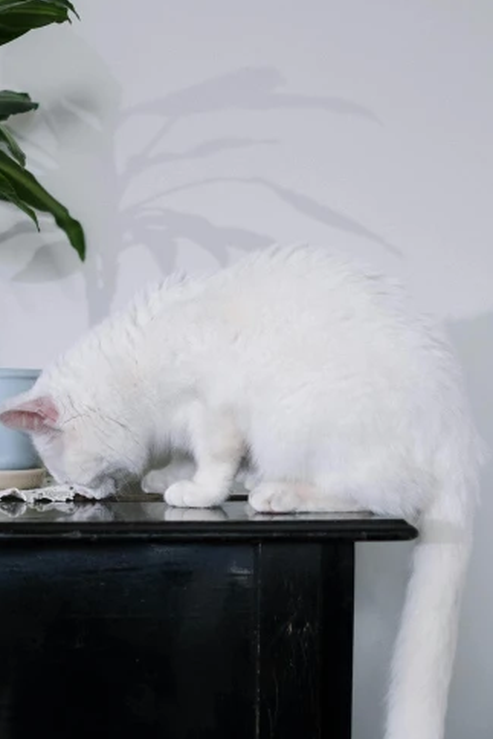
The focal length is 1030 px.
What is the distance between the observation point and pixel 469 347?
1657mm

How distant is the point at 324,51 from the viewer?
1.67 meters

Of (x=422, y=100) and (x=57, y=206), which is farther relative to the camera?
(x=422, y=100)

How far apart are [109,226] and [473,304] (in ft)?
1.94

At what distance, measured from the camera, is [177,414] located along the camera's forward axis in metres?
1.20

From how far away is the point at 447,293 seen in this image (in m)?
1.65

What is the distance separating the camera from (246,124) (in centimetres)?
166

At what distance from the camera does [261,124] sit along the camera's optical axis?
1.66 meters

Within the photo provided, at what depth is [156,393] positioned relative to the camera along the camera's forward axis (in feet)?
3.89

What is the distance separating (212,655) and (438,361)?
0.40m

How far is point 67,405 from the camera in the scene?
1.18 m

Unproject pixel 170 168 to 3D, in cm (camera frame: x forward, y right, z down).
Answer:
(165, -12, -32)

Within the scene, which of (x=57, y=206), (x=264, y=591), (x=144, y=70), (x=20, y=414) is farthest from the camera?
(x=144, y=70)

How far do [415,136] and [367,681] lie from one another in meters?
0.87

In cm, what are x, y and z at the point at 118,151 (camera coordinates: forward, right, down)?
(164, -20, -34)

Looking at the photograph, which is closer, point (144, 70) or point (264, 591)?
point (264, 591)

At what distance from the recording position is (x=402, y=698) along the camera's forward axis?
1103 mm

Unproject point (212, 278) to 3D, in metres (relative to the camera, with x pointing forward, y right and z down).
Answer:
(1.23, -0.04, -0.11)

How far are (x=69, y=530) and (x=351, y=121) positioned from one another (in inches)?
37.9

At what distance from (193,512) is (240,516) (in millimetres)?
79

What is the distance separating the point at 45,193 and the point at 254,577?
64 centimetres

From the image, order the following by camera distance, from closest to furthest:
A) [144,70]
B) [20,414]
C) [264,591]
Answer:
[264,591], [20,414], [144,70]

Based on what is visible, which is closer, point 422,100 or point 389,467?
point 389,467
